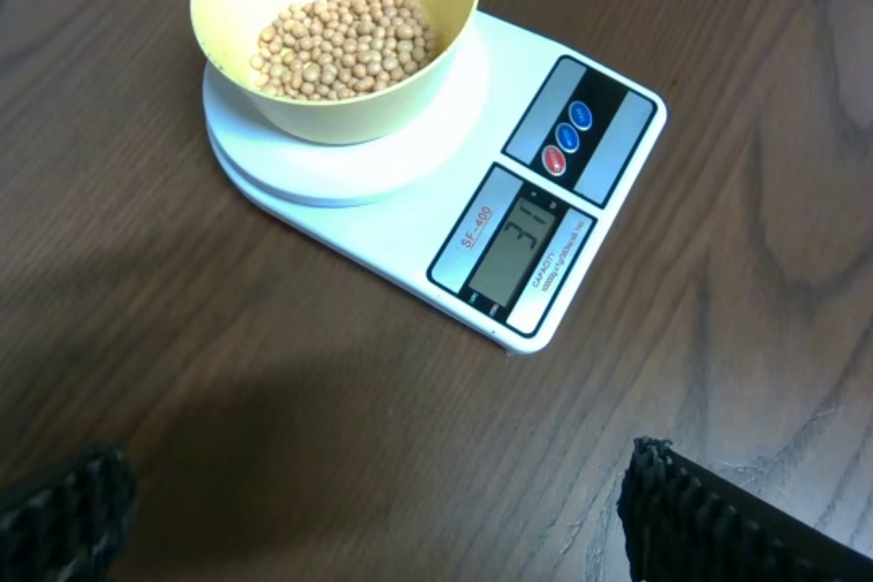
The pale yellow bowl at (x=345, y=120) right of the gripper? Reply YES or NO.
NO
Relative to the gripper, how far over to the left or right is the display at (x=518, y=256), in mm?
Looks like 63 millimeters to the right.
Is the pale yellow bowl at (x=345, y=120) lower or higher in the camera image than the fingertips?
In the camera image, the pale yellow bowl at (x=345, y=120) appears higher than the fingertips.
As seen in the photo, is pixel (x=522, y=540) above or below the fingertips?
In the photo, pixel (x=522, y=540) is below the fingertips.
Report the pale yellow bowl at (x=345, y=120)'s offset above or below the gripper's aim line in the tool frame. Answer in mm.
Shift 41 millimeters up.
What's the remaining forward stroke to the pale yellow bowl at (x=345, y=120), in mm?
151 millimeters more.
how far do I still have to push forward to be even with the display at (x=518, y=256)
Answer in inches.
6.0 inches in the pointing direction.
